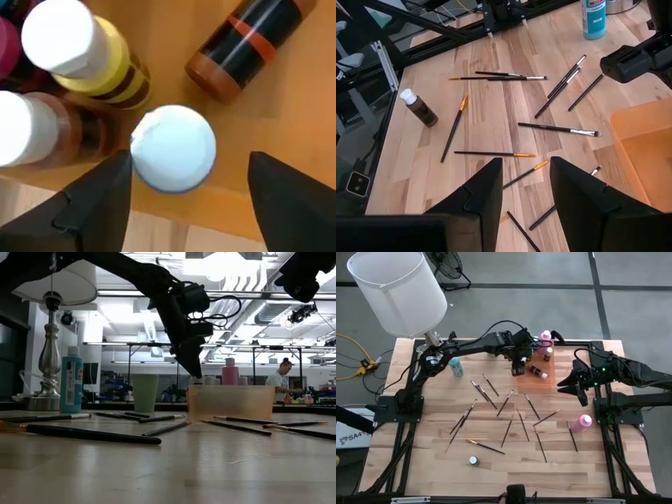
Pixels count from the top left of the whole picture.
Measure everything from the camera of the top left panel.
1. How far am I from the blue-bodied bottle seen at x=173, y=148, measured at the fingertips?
My estimate: 1.4 centimetres.
